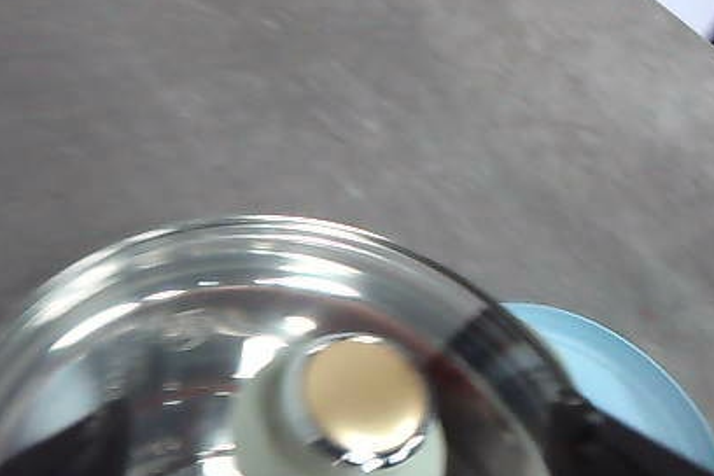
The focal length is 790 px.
Input: Give the distance from the end effector fingertips to the lid located at <168, 321>. Give it in cm. Round it.
Output: Approximately 21 centimetres.
